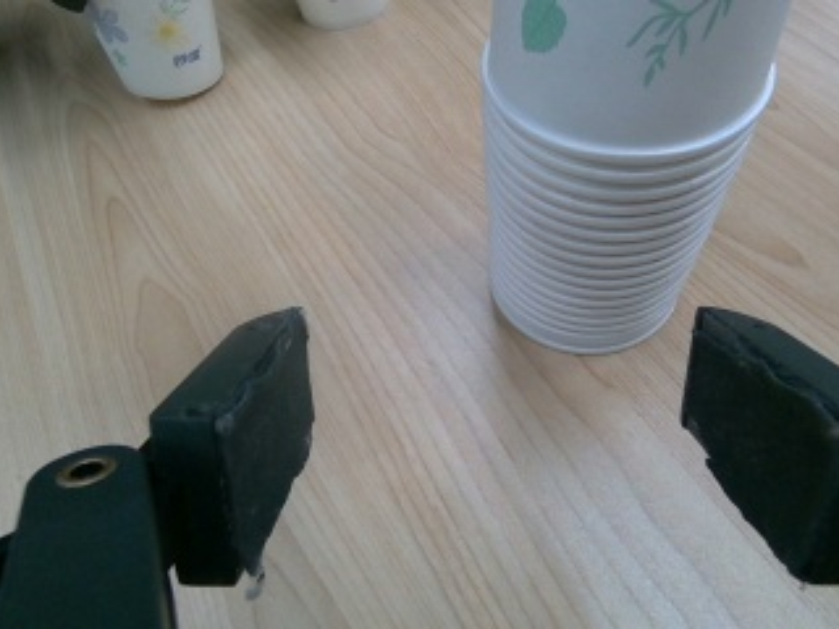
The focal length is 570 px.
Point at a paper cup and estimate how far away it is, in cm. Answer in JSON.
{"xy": [627, 72], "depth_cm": 11.5}
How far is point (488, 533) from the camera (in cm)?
17.7
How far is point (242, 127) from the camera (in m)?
0.290
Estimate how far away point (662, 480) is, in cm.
18.1
